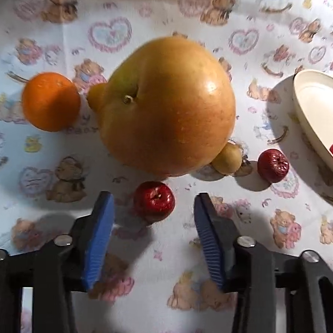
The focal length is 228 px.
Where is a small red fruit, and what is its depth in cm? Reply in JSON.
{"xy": [153, 201], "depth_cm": 13.3}
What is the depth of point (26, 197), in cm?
14.2
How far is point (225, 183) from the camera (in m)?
0.17
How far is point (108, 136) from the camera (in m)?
0.12
